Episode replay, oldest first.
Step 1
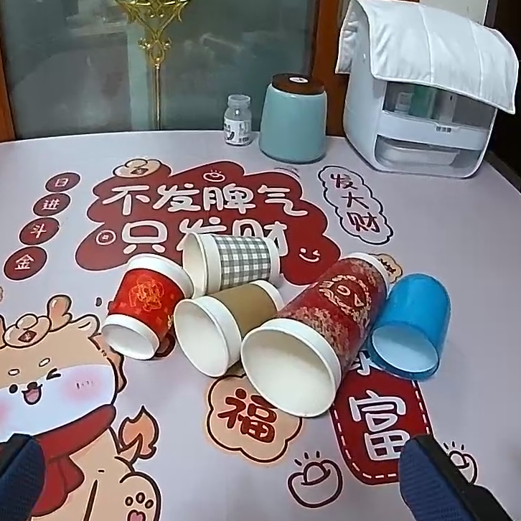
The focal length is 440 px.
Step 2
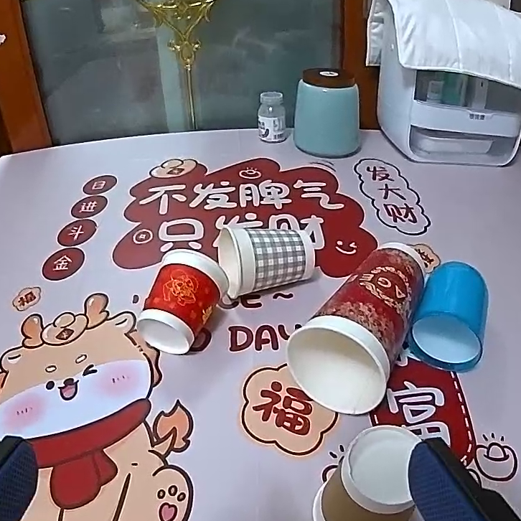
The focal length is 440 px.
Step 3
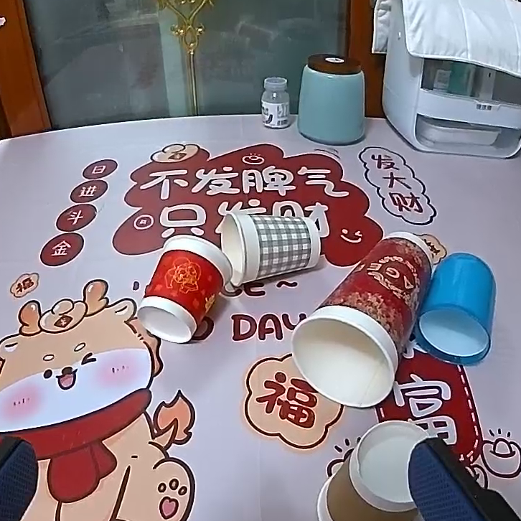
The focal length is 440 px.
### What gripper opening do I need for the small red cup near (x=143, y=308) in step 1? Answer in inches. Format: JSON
{"result_in": 2.2}

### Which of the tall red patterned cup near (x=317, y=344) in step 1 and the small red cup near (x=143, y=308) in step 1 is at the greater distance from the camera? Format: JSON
{"result": "small red cup"}

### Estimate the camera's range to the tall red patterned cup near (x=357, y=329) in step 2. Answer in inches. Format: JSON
{"result_in": 12.2}

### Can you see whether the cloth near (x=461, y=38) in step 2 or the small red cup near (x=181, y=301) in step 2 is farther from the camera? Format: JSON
{"result": "cloth"}

